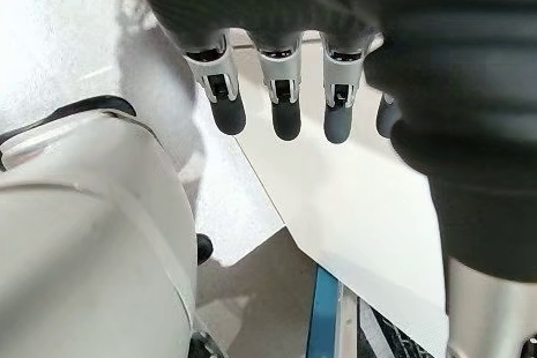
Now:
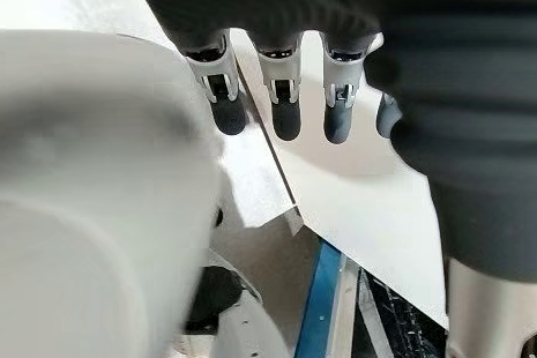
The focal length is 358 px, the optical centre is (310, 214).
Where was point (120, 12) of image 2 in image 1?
[72, 53]
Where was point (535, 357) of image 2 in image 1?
on the gripper
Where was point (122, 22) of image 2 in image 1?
[76, 64]
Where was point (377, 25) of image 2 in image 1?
on the gripper
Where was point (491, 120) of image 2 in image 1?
on the gripper
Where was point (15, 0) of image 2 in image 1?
out of view
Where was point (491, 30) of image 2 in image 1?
on the gripper
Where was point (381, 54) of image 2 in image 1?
on the gripper
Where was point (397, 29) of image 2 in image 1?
on the gripper
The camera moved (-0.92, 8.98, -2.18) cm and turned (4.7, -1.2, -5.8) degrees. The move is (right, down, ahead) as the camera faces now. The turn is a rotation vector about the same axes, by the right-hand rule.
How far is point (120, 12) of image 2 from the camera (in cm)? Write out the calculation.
Same point in image 1: (72, 53)
Lens distortion: small
Corrected for the turn = (72, 53) rotated by (-4.7, 1.2, 5.8) degrees = (106, 67)
Disparity in y = 67 - 12 = 55 px
Pixels from centre = 67 - 214 = -147 px
Depth = (focal length * move down - pixels from centre * move ahead) / disparity = (358 * 8.98 - (-147) * (-2.18)) / 55 = (3214.84 - 320.46) / 55 = 2894.38 / 55 = 52.6 cm
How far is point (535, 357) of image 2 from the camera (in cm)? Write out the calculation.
Same point in image 1: it moves with the camera, so can't triangulate
Depth ≈ 7.5 cm
